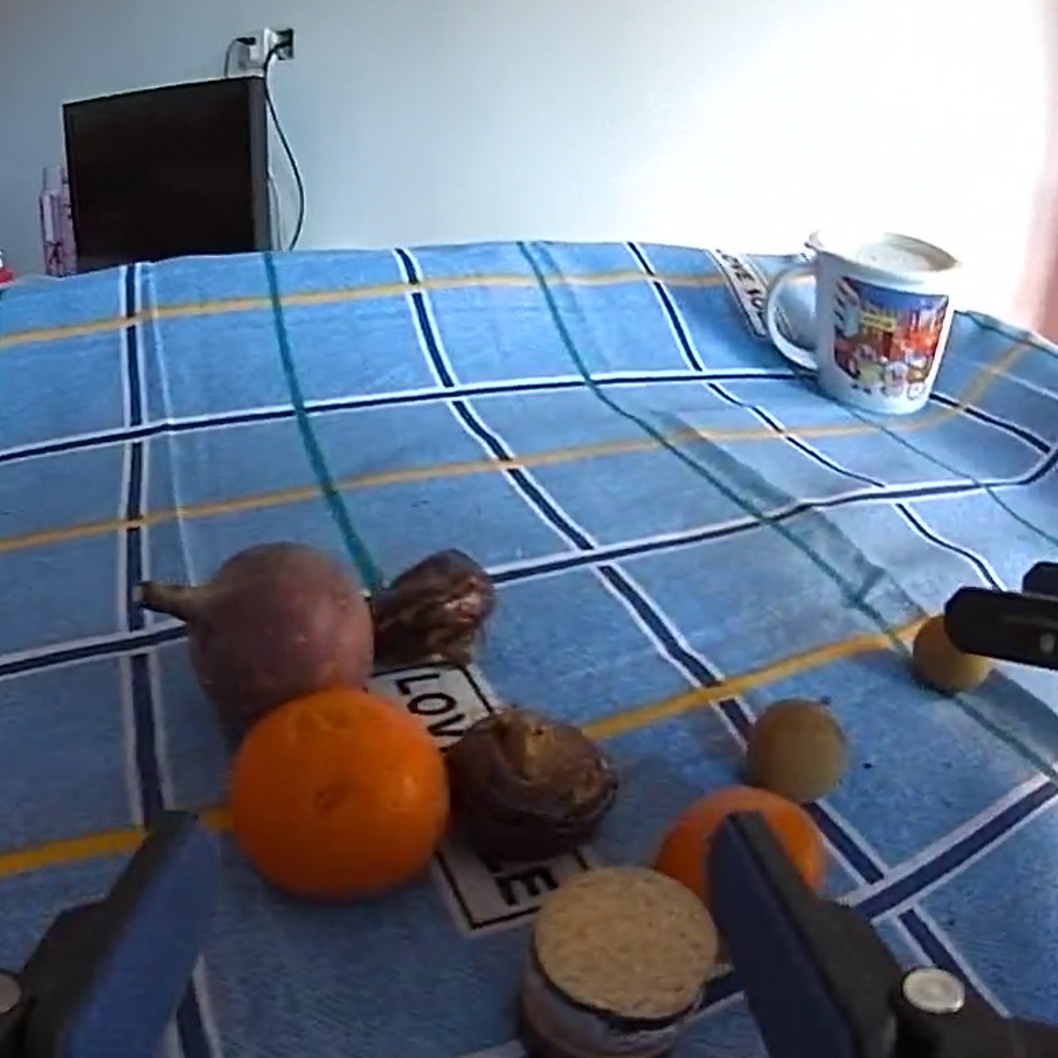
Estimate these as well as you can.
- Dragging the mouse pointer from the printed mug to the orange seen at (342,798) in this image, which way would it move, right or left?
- Left.
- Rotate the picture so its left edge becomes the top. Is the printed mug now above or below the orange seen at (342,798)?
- Below.
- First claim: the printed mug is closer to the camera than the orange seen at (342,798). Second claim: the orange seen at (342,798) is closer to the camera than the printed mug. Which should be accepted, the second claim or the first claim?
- The second claim.
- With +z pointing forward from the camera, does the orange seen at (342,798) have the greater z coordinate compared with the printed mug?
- No.
